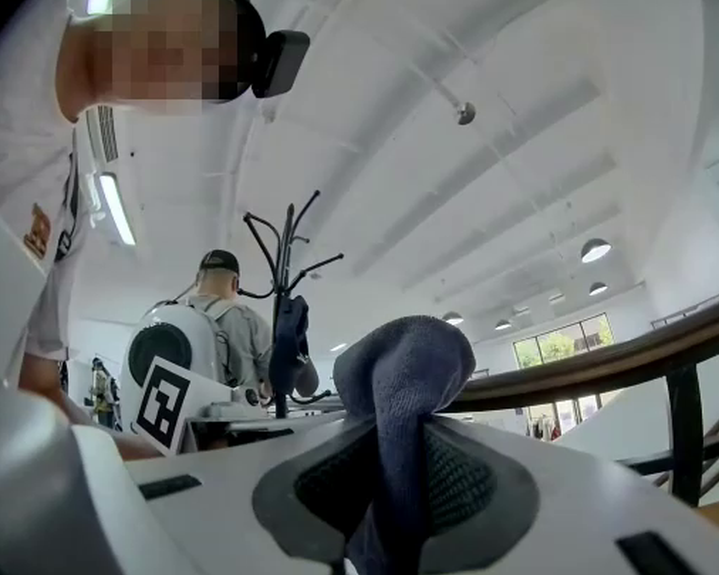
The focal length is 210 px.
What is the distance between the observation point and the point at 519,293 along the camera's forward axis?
20.984 ft

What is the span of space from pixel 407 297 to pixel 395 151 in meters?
4.609

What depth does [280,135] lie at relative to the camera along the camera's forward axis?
277.5 centimetres

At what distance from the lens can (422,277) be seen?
6.122 meters

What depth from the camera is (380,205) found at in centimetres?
406.4

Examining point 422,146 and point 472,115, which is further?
point 422,146

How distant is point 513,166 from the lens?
10.100 ft

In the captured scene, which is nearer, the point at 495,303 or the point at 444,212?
the point at 444,212

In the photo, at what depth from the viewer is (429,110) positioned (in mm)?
2503

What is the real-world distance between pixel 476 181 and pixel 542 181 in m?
1.490

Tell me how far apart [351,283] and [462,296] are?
12.192 feet

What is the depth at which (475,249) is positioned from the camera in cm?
482.8

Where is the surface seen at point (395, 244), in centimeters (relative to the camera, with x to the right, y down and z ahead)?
(82.0, -99.5, 491.0)

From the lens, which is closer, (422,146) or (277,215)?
(422,146)

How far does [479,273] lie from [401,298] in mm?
2592

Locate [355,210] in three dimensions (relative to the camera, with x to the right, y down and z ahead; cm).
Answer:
(-9.2, -149.8, 416.3)

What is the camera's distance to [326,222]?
4.072 meters
